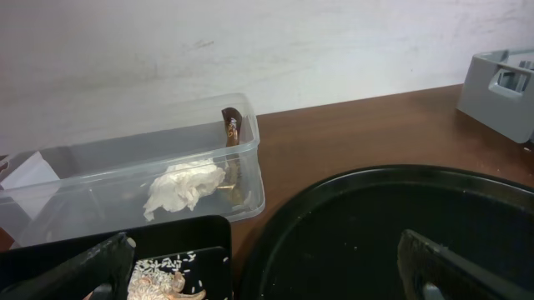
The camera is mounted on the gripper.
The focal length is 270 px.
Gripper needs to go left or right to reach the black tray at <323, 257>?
right
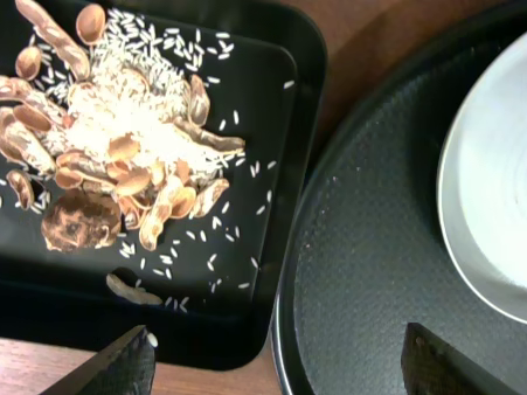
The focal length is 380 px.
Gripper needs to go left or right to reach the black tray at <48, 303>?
left
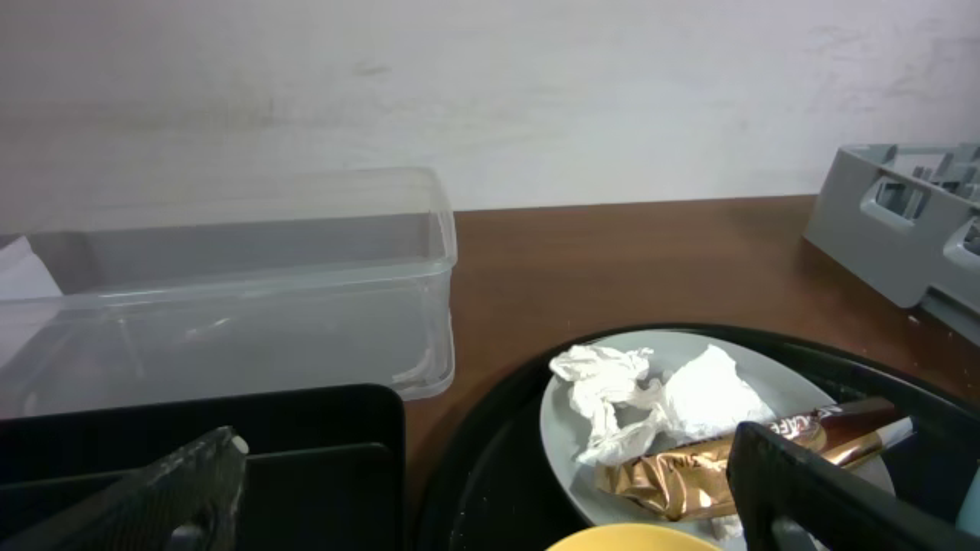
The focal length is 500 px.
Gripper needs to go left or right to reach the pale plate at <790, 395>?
right
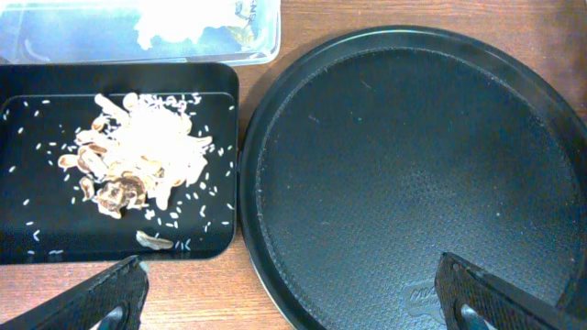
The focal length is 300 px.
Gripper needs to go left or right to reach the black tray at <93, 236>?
left
